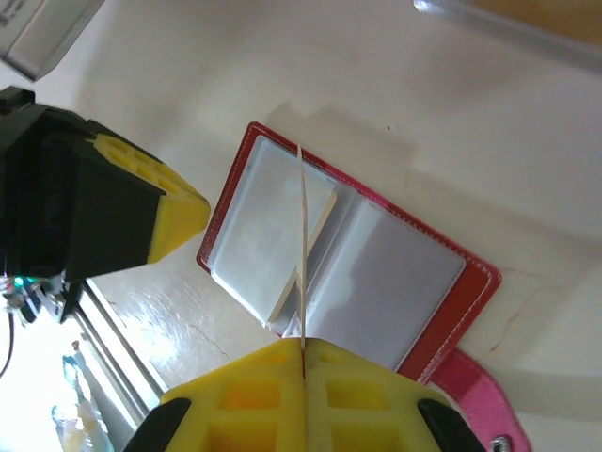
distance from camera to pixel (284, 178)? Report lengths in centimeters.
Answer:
20.1
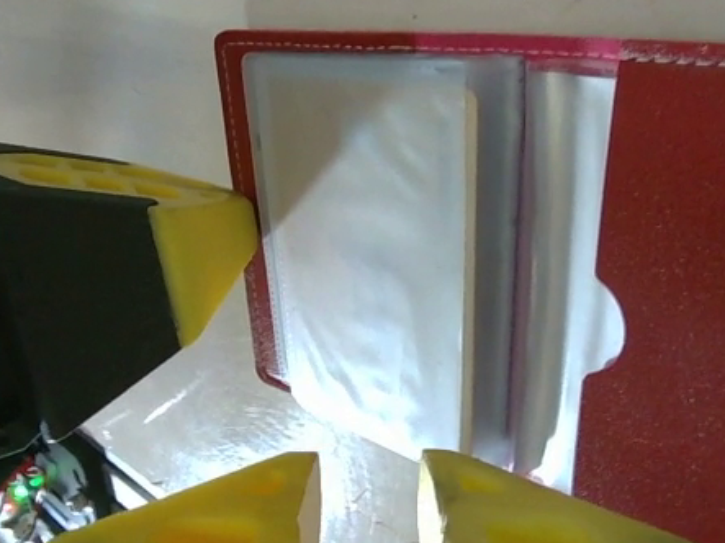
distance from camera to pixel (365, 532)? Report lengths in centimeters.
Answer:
20.8
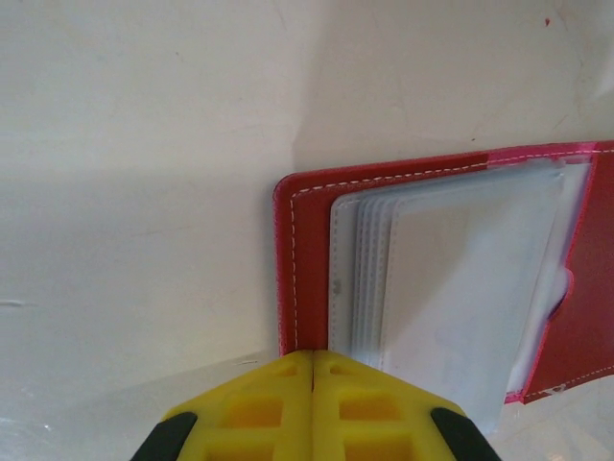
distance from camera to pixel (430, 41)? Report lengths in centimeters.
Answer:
8.1
